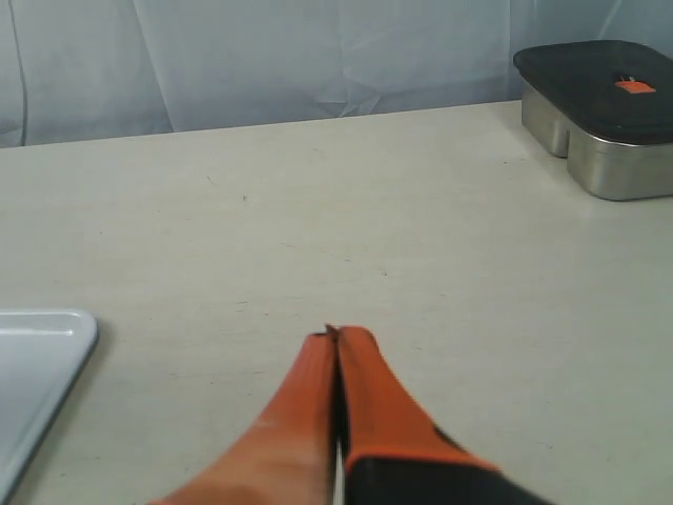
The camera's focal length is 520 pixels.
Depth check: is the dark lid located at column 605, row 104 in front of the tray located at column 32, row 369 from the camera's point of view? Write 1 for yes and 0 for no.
0

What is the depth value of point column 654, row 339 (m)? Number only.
0.339

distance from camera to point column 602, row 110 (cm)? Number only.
46.2

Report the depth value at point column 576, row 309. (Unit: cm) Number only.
36.5

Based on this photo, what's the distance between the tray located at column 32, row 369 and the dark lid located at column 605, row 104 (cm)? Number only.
50.8

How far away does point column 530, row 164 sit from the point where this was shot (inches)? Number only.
21.1

